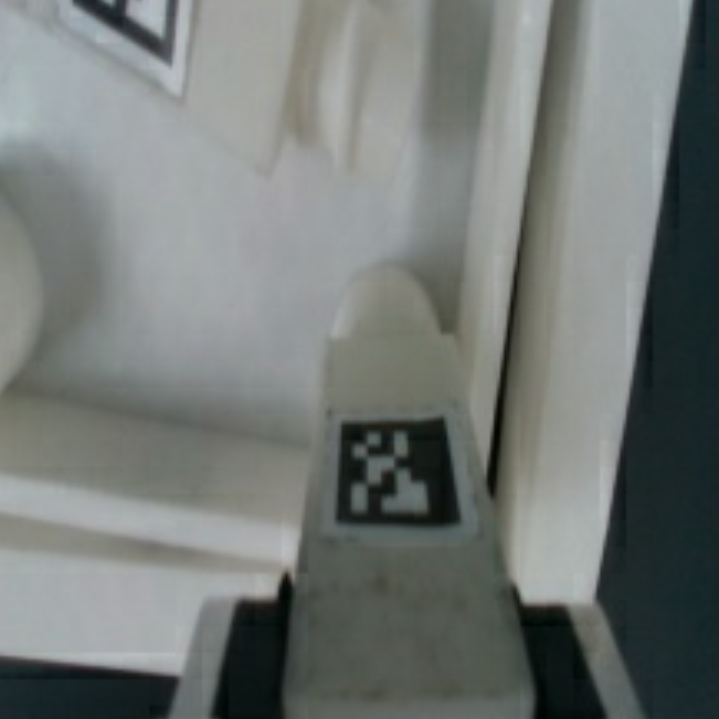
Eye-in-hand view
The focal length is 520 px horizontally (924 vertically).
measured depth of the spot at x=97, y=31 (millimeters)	103
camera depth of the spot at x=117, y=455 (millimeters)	144
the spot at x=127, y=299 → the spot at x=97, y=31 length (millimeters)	52
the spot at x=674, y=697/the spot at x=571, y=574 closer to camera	spot at x=571, y=574
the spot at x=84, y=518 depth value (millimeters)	134
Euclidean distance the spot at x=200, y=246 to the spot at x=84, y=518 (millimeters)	49
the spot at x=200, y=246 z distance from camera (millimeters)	143
